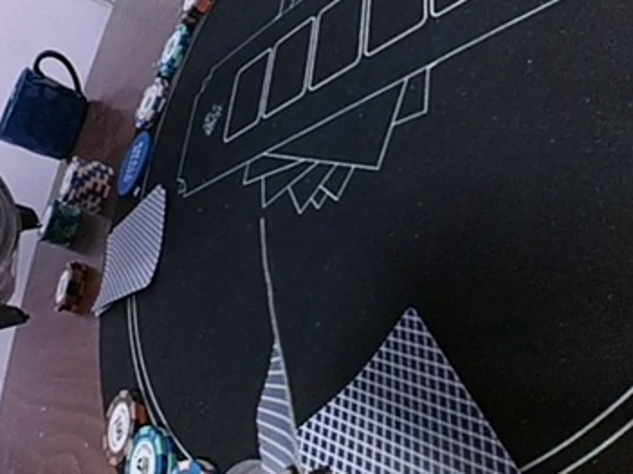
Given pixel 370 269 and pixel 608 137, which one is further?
pixel 370 269

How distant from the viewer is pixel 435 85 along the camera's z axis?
195 mm

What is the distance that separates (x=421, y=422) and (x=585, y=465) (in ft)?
0.162

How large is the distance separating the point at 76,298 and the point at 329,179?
0.955 feet

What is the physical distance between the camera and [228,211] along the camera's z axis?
0.285 m

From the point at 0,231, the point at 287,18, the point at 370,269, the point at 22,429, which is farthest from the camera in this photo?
the point at 22,429

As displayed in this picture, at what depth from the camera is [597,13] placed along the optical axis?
148 mm

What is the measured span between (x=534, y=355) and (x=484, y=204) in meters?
0.046

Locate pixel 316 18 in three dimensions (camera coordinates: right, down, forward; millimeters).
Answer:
(0, -102, 274)

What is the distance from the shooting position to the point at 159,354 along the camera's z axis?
0.295 m

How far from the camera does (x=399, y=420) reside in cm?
16.3

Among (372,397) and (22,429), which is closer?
(372,397)

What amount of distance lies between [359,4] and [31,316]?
1.567 feet

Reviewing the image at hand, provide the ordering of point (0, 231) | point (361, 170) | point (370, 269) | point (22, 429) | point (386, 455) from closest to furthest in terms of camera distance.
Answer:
point (386, 455)
point (370, 269)
point (361, 170)
point (0, 231)
point (22, 429)

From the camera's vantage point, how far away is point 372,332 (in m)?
0.183

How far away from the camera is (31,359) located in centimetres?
52.0

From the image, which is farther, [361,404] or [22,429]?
[22,429]

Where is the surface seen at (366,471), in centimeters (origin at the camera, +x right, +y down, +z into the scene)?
(1.4, 6.7, 16.5)

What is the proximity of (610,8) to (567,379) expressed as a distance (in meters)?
0.098

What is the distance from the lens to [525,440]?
13.1 cm

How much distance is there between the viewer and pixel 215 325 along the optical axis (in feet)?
0.854

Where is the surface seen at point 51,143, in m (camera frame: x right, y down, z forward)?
(-0.296, -0.101, 0.635)

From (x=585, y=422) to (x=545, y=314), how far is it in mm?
28
